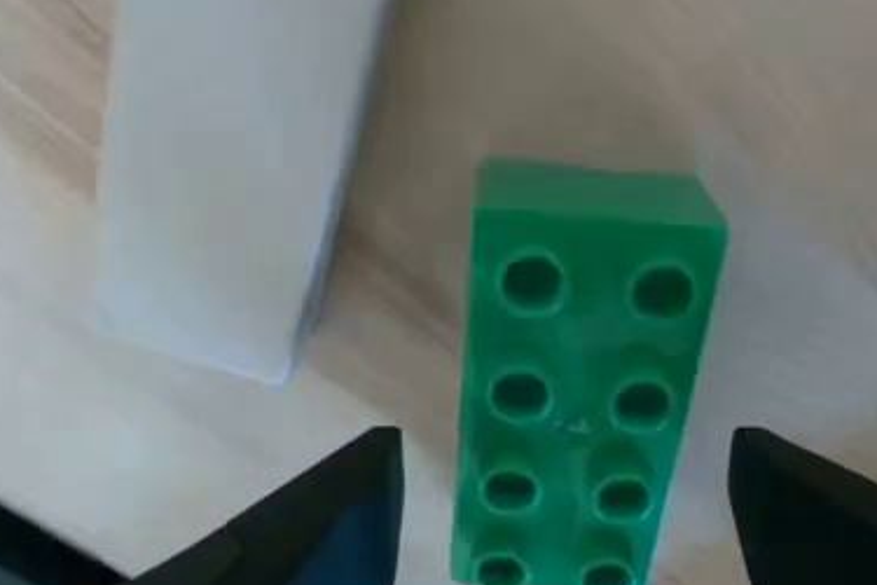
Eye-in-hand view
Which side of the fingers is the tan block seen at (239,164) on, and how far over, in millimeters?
43 mm to the left
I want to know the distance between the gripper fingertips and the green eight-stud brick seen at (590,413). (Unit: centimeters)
1.1 cm
